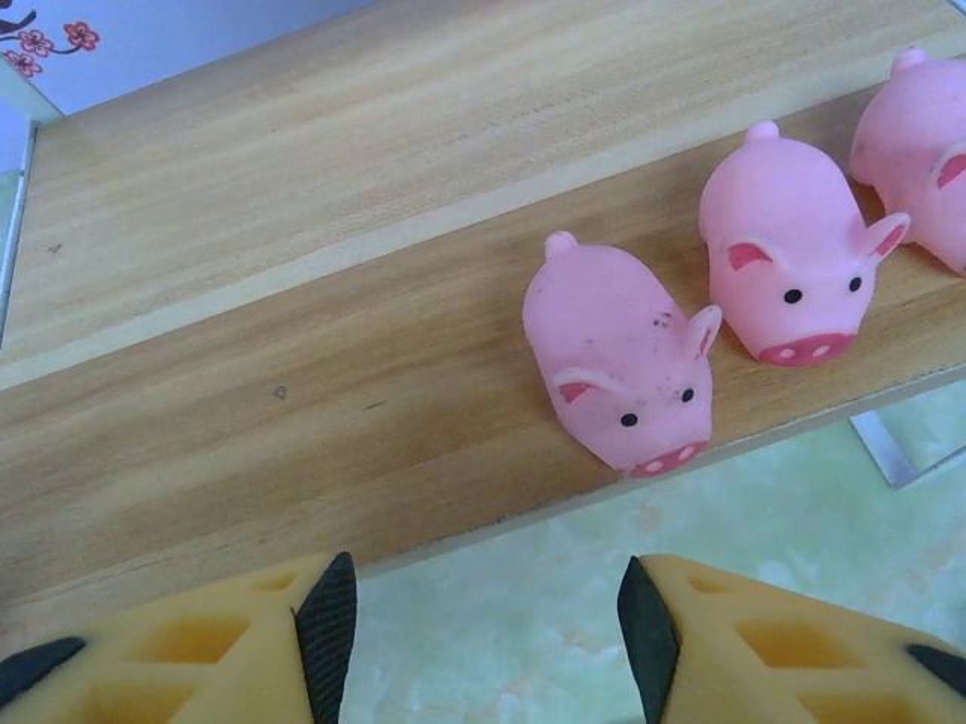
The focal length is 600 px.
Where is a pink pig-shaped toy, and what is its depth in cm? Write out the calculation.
Location: (622, 361)
Endpoints: (524, 324), (711, 394)
Size in the image = √((711 − 524)² + (394 − 324)²) = 200 px
Real size ≈ 3.7 cm
Depth = focal length × real size ÷ size in the image = 600 × 3.7 ÷ 200 = 11.1 cm
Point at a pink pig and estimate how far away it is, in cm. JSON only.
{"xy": [910, 134], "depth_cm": 12.0}
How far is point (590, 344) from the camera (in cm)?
10.6
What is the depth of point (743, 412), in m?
0.123
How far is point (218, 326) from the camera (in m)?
0.161
